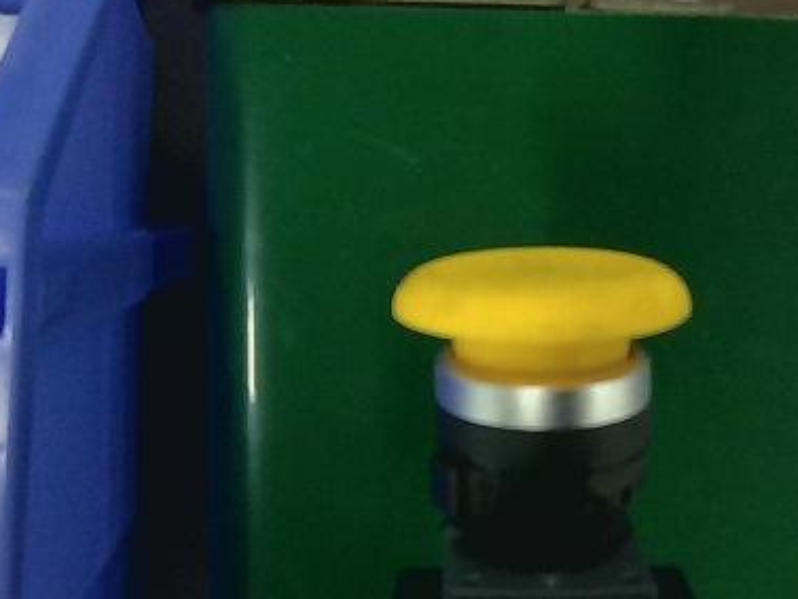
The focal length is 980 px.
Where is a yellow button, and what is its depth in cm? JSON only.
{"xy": [547, 314], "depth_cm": 12.4}
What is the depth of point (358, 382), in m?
0.218
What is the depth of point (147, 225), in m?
0.275
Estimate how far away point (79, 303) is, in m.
0.181
